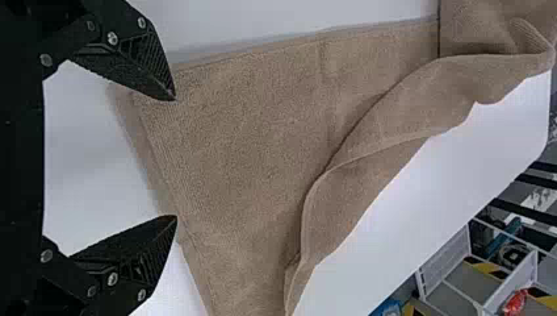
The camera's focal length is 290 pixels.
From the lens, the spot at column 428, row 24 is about 37 cm away.
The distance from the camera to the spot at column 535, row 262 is 169 cm.
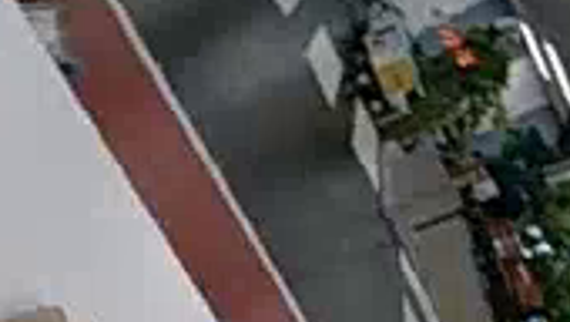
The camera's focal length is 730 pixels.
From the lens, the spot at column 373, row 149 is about 800 cm away.
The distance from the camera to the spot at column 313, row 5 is 855 cm.
